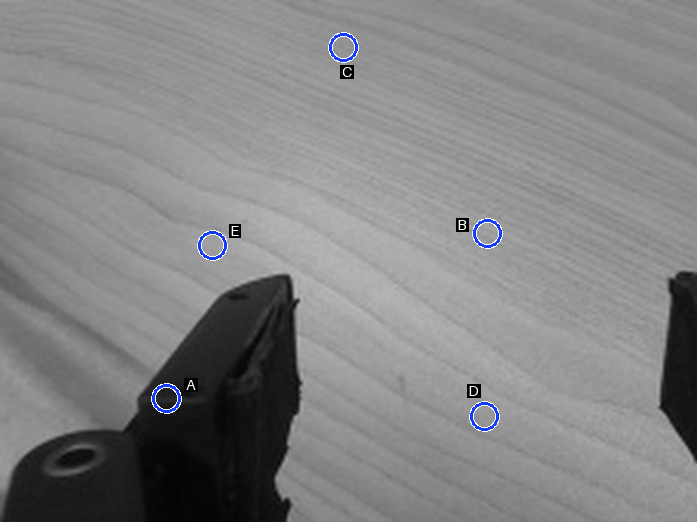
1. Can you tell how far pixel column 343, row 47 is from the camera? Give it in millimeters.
256 millimeters.
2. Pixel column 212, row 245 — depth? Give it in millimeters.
211 millimeters.
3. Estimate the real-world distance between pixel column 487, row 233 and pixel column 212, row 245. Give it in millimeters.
85 millimeters.
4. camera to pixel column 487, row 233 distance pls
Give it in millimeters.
199 millimeters.
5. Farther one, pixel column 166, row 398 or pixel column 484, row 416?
Pixel column 484, row 416.
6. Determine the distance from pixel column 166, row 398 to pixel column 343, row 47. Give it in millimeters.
210 millimeters.
